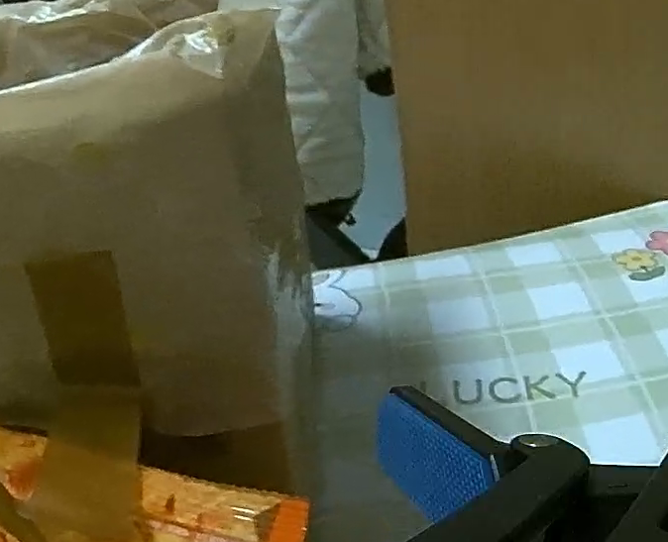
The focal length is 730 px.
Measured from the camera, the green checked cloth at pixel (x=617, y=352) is 15.9 in away.
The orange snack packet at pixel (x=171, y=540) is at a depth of 7.8 in.
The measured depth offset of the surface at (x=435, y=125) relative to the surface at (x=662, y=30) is 5.2 in.
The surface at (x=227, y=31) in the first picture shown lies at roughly 7.6 in from the camera.
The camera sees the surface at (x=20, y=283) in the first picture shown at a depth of 8.4 in.
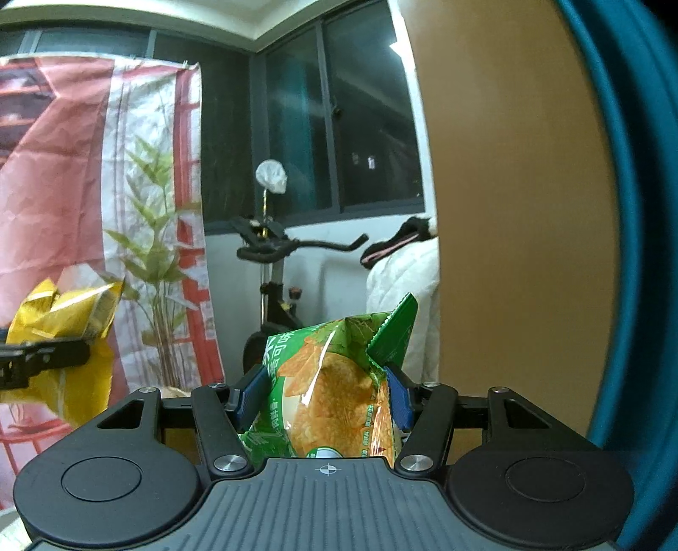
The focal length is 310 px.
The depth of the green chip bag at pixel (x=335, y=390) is 4.8 in.
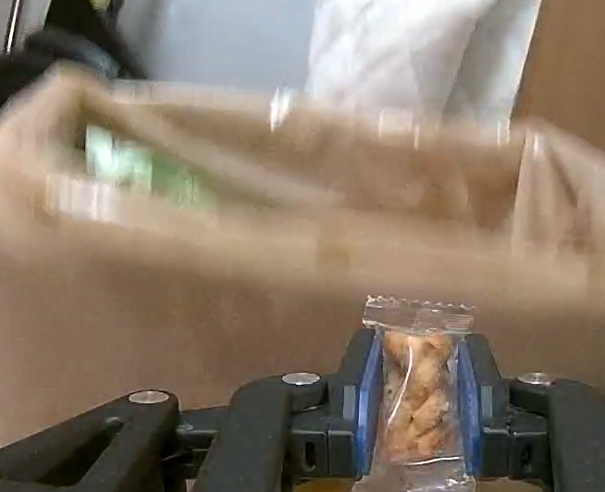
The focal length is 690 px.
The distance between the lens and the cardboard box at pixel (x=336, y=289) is 8.1 in.
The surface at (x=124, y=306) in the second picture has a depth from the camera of 35.8 in.
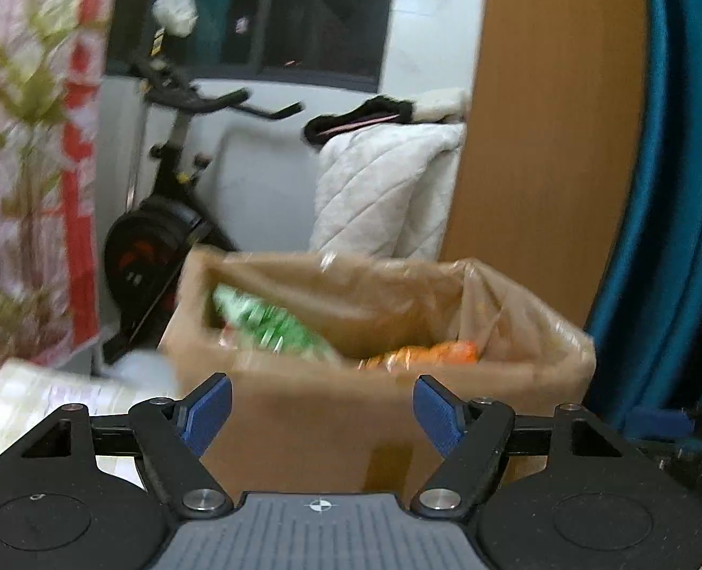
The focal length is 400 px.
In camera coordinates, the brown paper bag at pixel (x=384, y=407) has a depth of 8.4 in.
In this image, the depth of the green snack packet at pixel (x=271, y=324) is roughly 12.8 in.
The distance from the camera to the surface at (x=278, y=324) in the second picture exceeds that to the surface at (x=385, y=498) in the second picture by 50.7 in.
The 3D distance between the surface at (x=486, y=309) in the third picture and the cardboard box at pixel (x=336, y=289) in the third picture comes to 2.0 in.
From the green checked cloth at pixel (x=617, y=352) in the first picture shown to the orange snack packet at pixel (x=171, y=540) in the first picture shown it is 11.6 in.
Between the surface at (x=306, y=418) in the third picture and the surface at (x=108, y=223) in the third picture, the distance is 4.4 in.
